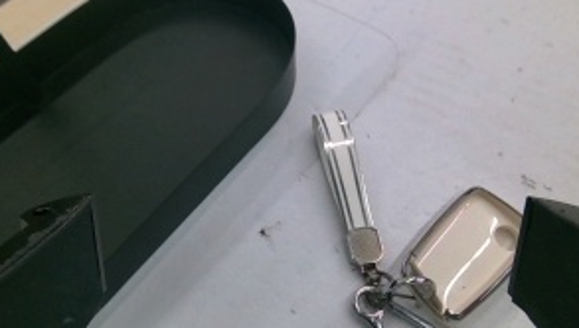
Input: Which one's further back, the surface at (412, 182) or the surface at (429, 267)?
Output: The surface at (412, 182).
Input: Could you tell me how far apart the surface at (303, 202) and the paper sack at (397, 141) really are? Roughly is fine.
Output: No paper sack in view.
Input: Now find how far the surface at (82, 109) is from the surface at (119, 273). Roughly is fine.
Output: 5in.
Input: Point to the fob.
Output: (465, 251)
